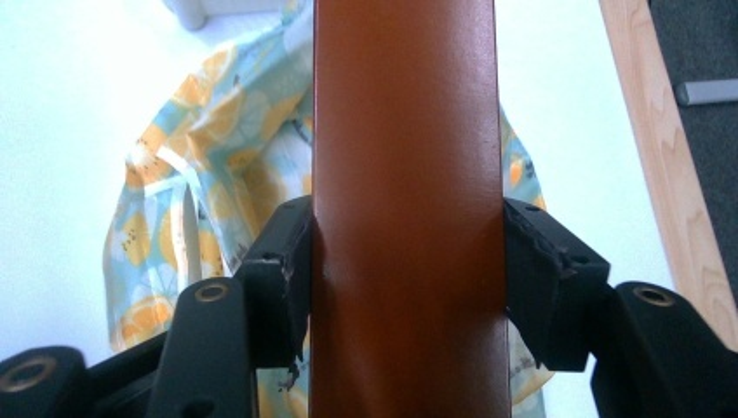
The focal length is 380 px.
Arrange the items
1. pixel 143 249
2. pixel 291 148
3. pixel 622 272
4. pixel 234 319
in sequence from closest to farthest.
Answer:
pixel 234 319 → pixel 143 249 → pixel 291 148 → pixel 622 272

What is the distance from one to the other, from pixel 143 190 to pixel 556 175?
297 mm

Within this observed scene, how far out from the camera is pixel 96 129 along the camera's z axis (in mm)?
234

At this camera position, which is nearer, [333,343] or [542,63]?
[333,343]

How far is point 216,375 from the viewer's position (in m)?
0.048

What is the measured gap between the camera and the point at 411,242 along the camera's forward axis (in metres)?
0.079

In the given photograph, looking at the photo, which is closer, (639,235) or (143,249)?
(143,249)

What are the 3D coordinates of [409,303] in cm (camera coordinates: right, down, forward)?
(0.9, 2.0, 7.8)

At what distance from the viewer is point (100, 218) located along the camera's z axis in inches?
8.98

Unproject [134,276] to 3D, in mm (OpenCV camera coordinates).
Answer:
(-136, 39, 219)

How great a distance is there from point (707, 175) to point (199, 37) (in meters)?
1.447

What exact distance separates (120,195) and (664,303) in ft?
0.869

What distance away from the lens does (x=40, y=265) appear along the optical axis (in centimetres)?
21.9

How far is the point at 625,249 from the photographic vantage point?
0.310 m

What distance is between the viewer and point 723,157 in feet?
3.817

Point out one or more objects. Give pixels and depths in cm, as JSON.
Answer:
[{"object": "long brown case", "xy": [408, 199], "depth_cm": 8.0}]

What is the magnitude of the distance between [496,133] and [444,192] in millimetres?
18

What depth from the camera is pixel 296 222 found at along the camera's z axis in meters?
0.078
